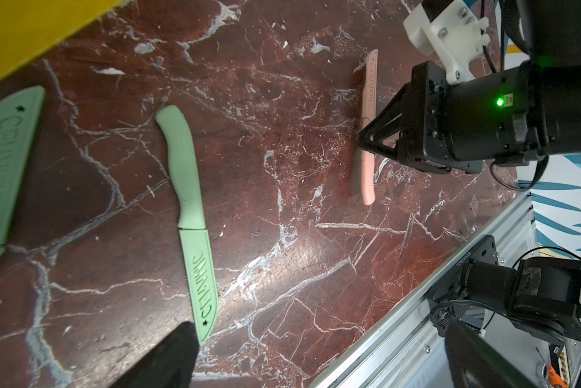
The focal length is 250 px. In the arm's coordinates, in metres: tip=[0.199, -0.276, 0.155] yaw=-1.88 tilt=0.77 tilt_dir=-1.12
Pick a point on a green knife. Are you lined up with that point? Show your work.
Green knife: pixel (171, 119)
Where the gripper would land if lowered straight down: (220, 256)
Gap right in the picture ≈ -0.039 m
Gap up in the picture ≈ 0.099 m
Picture right, in the arm's axes = (cos(yaw), sin(yaw)) = (cos(-1.88), sin(-1.88)) = (-0.304, -0.953)
Picture up, in the arm's axes = (-sin(yaw), cos(yaw)) = (0.953, -0.304)
Move = gap right * picture right + gap up * picture up = -0.039 * (-0.304, -0.953) + 0.099 * (0.953, -0.304) = (0.106, 0.007) m
New position = tip + move = (0.199, -0.276) + (0.106, 0.007) = (0.305, -0.269) m
Length of the move = sqrt(0.106^2 + 0.007^2) = 0.106 m
Lined up (within 0.02 m)? 0.106 >= 0.02, so no
